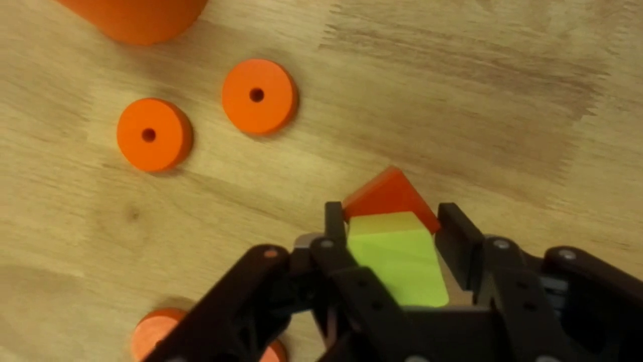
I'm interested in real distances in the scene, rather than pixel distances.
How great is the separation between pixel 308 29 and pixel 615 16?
14.3 cm

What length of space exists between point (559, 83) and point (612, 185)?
2.19 inches

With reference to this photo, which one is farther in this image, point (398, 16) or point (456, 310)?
point (398, 16)

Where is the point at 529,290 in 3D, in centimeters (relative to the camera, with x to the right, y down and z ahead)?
(5.3, 2.7, 9.4)

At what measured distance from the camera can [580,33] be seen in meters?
0.173

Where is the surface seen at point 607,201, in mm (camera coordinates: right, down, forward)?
(138, 9, 180)

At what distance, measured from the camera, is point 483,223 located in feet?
0.610

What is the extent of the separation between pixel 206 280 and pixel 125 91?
4.31 inches

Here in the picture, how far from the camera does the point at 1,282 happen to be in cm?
21.2

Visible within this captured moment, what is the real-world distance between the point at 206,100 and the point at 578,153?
186 mm

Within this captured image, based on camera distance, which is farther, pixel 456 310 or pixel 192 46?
pixel 192 46

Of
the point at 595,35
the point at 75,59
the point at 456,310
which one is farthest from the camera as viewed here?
the point at 75,59

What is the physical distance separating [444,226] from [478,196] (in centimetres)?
3.9

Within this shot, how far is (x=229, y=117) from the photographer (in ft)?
0.594

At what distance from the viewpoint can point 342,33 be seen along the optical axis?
18.2 centimetres

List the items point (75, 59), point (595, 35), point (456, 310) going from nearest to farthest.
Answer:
point (456, 310) → point (595, 35) → point (75, 59)

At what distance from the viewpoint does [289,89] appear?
0.176 meters

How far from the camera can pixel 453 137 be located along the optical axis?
0.182m

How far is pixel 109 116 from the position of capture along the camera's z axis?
0.644 ft

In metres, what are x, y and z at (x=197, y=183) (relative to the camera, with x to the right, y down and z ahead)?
(-0.067, 0.000, 0.196)

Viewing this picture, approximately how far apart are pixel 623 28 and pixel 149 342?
0.282 m

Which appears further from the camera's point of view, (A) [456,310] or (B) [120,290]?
(B) [120,290]

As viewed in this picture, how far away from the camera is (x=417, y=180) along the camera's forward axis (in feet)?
0.611
